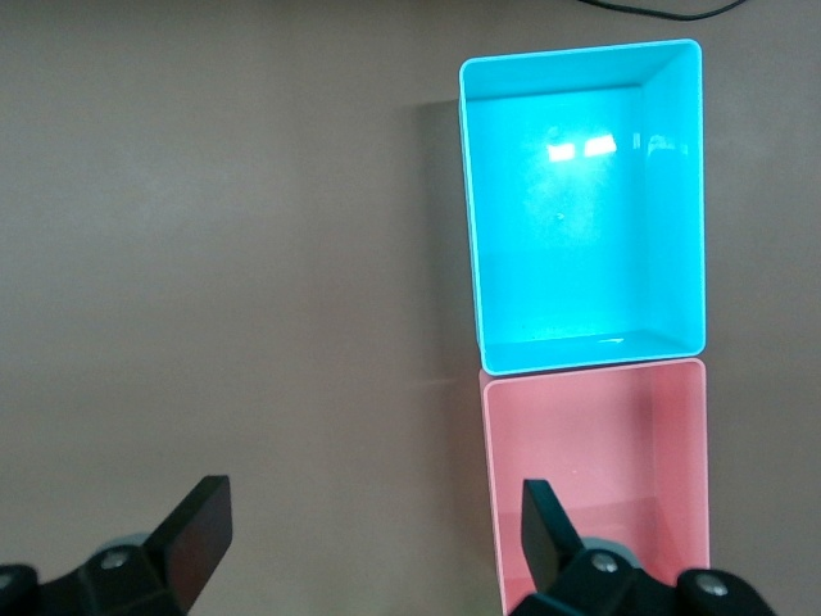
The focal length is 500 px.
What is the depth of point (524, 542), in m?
0.145
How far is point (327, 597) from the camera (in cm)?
66.2
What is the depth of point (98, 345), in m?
0.613
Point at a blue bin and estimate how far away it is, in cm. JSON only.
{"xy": [584, 205], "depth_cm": 59.7}
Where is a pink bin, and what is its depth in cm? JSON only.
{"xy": [603, 475], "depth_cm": 64.2}
